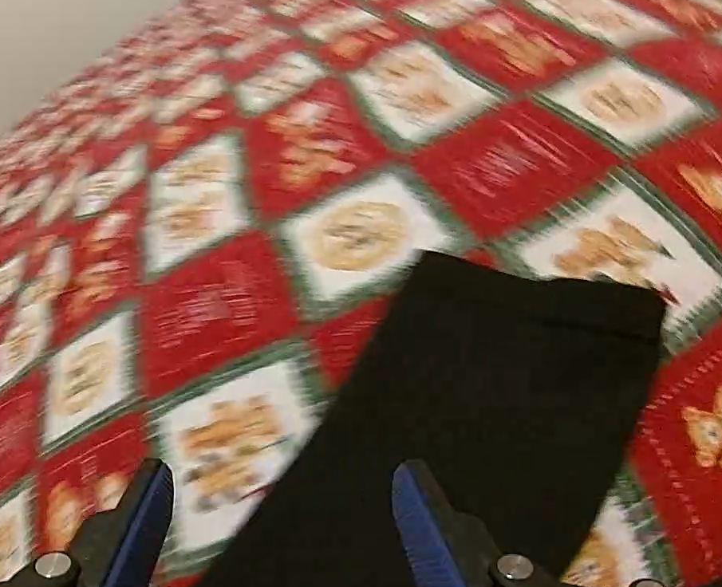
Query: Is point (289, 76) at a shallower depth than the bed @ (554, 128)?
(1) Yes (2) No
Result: (2)
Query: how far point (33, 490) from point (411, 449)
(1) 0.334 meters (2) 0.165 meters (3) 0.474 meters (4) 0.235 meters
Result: (4)
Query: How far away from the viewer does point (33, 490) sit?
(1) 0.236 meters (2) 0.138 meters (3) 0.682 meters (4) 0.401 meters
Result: (1)
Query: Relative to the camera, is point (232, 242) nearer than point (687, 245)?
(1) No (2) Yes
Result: (1)
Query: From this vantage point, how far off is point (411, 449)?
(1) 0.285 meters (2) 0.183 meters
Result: (2)
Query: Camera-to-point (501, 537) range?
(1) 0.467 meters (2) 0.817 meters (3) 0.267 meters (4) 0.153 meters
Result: (4)
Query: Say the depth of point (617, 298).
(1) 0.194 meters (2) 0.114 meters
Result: (1)
